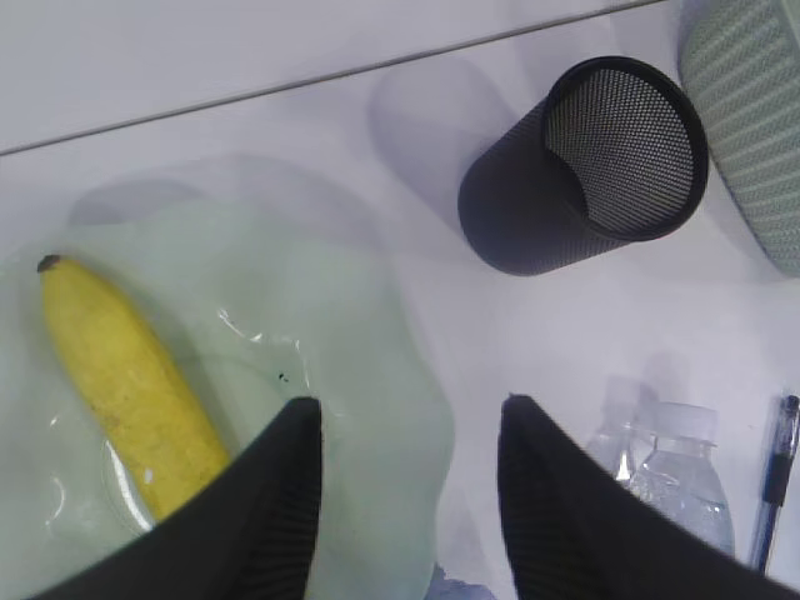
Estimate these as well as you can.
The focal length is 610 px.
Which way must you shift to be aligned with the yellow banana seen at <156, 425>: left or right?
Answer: left
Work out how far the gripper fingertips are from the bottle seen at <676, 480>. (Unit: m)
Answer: 0.305 meters
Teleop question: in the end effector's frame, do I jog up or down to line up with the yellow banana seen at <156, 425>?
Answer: down
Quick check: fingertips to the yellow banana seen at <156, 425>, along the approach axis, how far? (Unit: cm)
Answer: 11.9 centimeters
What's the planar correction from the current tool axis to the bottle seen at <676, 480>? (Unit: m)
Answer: 0.159 meters right; 0.169 meters down
